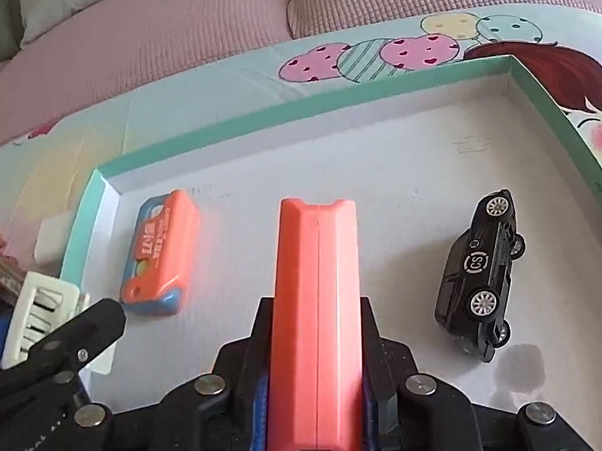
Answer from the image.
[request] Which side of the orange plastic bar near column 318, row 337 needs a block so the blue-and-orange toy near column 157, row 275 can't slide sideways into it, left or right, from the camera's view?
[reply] Left.
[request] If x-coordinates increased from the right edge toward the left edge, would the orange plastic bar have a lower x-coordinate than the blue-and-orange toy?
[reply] Yes.
